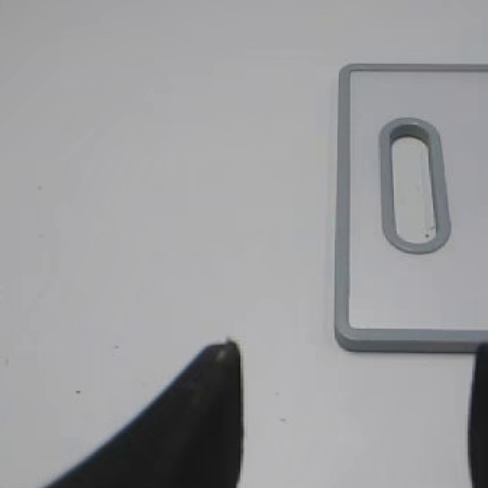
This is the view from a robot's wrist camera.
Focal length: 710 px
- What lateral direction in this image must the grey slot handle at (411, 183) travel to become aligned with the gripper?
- Left.
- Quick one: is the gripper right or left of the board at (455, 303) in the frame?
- Left.
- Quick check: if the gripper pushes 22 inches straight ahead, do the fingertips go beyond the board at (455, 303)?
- Yes.
